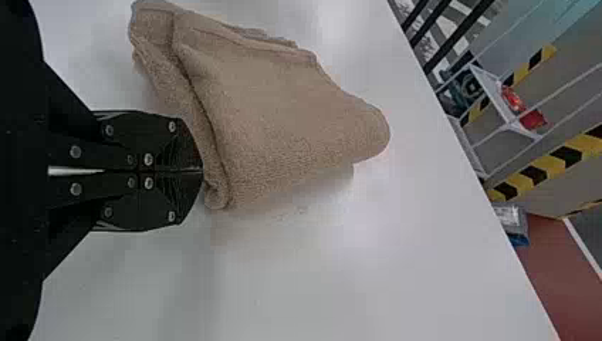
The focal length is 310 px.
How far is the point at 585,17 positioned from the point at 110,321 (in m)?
2.543

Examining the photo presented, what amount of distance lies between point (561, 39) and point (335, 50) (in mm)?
2130

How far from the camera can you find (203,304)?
195 mm

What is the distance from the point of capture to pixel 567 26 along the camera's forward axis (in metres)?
1.852

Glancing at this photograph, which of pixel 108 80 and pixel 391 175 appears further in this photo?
pixel 391 175

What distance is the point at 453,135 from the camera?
0.480 meters

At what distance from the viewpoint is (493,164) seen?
204.7 cm

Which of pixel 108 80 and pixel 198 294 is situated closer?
pixel 198 294

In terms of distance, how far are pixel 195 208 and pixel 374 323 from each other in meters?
0.164

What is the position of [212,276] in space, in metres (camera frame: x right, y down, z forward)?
(-0.063, 0.072, 0.207)

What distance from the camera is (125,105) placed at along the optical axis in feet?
0.842

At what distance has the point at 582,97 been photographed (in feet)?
5.535

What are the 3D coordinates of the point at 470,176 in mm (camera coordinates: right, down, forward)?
(232, 11, 431)

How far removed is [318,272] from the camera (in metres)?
0.244

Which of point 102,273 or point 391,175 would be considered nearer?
point 102,273

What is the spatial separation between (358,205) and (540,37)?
93.62 inches

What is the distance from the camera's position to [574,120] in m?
1.684

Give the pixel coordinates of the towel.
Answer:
[277,107]
